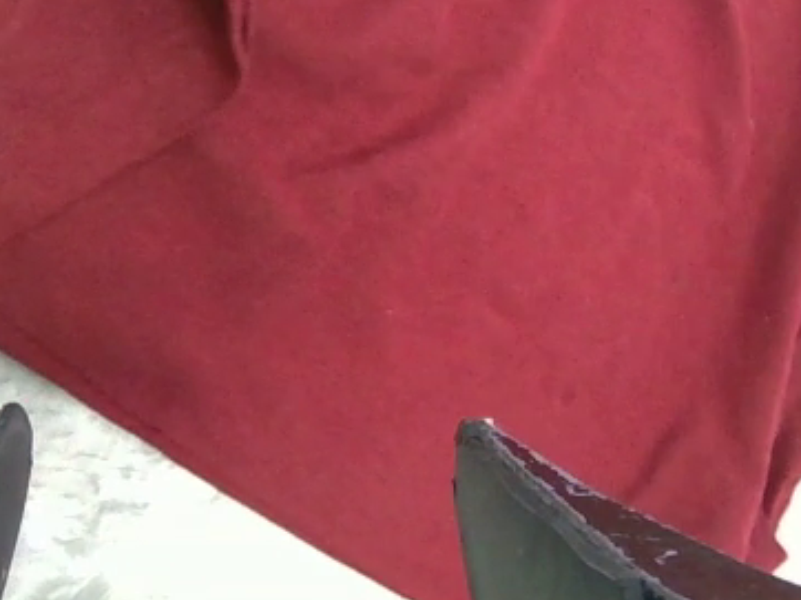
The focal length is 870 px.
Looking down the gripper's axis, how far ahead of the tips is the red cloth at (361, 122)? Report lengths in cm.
Around 14.4 cm to go.
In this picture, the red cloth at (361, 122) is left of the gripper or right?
Confirmed: right.
